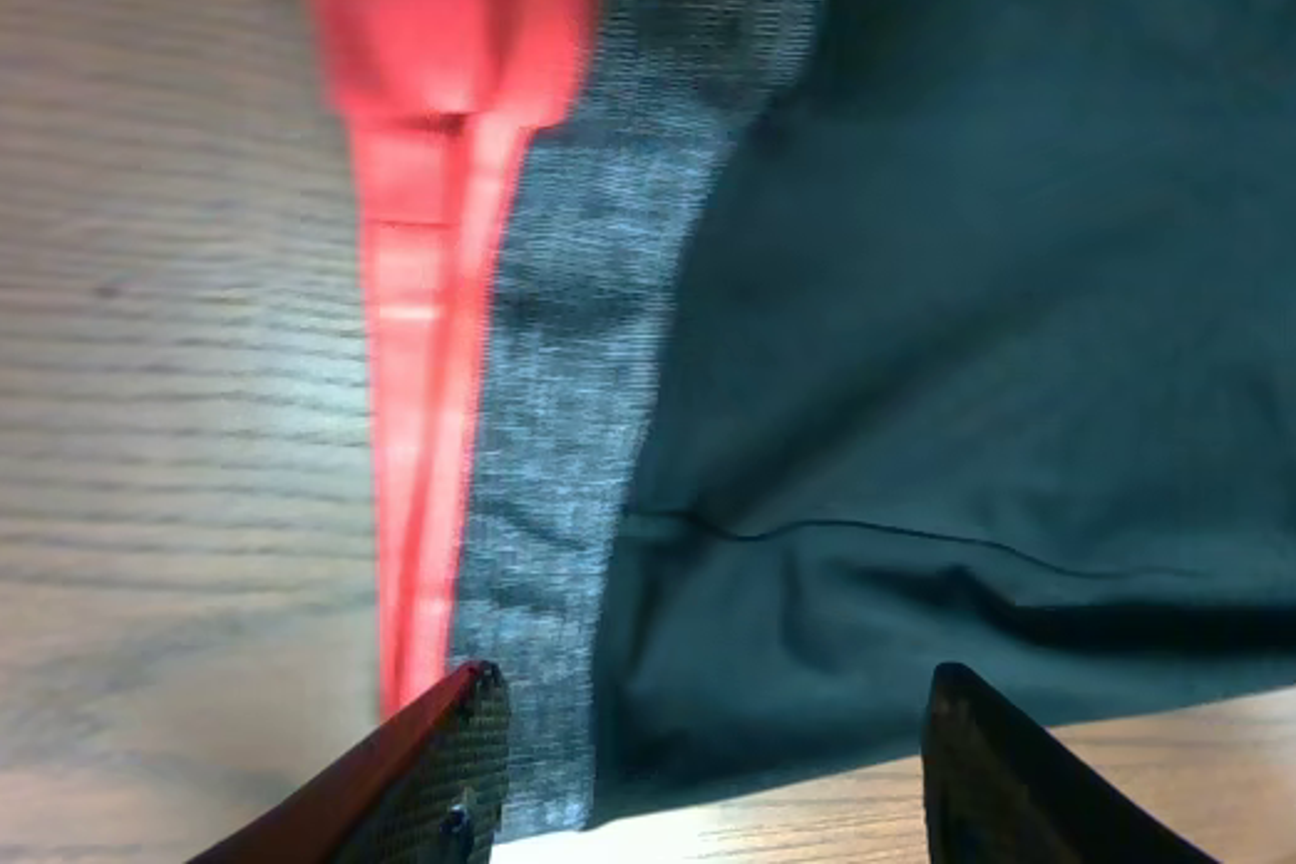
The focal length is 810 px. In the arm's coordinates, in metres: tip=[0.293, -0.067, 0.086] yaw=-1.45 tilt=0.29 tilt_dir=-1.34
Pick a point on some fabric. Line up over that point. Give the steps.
Fabric: at (1071, 443)
Where the gripper would land: (581, 408)
Offset right in the picture ≈ 0.137 m
Offset up in the picture ≈ -0.028 m
Picture right, in the arm's axes = (cos(yaw), sin(yaw)) = (cos(-1.45), sin(-1.45)) = (0.121, -0.993)
Picture up, in the arm's axes = (-sin(yaw), cos(yaw)) = (0.993, 0.121)
Move = offset right * picture right + offset up * picture up = 0.137 * (0.121, -0.993) + (-0.028) * (0.993, 0.121) = (-0.011, -0.139) m
New position = tip + move = (0.293, -0.067) + (-0.011, -0.139) = (0.282, -0.206) m
Length of the move = sqrt((-0.011)^2 + (-0.139)^2) = 0.139 m
Lined up before moving (within 0.02 m)? 0.139 >= 0.02, so no
